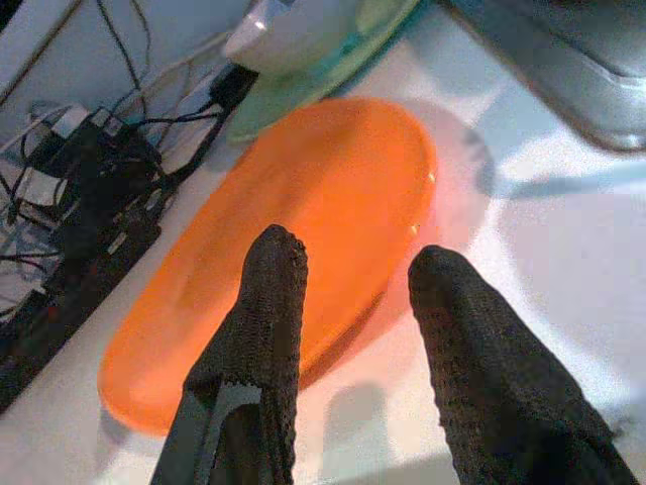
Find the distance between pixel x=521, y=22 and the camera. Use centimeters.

21.2 cm

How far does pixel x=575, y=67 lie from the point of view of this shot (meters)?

0.166 m

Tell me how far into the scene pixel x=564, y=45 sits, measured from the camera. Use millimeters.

179 mm

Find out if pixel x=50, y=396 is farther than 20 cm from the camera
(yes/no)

Yes

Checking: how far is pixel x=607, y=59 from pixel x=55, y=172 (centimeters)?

57.5 cm

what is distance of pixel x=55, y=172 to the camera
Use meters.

0.510 m

